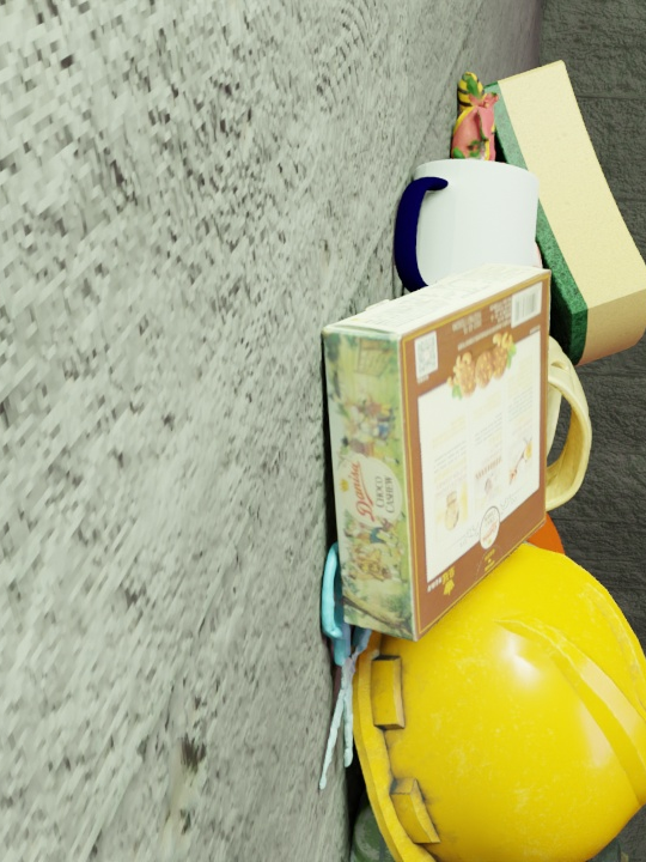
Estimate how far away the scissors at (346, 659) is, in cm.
55.6
